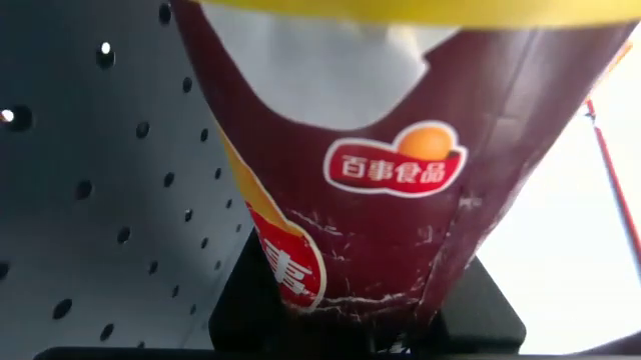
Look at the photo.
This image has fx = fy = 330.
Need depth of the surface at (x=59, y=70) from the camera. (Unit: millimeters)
71 mm.
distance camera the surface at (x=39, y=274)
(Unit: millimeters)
80 mm.
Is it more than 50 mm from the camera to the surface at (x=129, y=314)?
Yes.
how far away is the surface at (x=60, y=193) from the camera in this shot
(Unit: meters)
0.079 m.
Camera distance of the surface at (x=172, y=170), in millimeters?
118 mm.
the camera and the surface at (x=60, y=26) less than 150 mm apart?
Yes.
